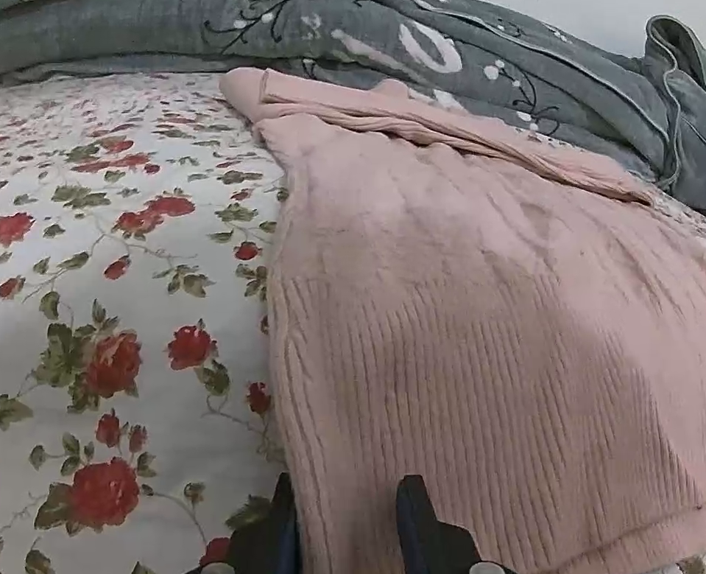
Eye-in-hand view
Check whether the distance from the camera to the point at (x=149, y=531) exceeds 5 centimeters. Return a boolean.
Answer: True
Please identify which of the point at (x=372, y=15) and the point at (x=653, y=250) is nearest the camera.
Answer: It's the point at (x=653, y=250).
Find the depth of the point at (x=459, y=502).
Answer: 11.0 centimeters, roughly.
checking depth order, the point at (x=196, y=384) or the point at (x=142, y=216) nearer the camera?
Answer: Looks like the point at (x=196, y=384).
Quick one: depth of the point at (x=465, y=139)?
Answer: 32.8 centimeters or so.
Work out how far the point at (x=653, y=250) is from the point at (x=149, y=531).
Answer: roughly 30.1 centimeters
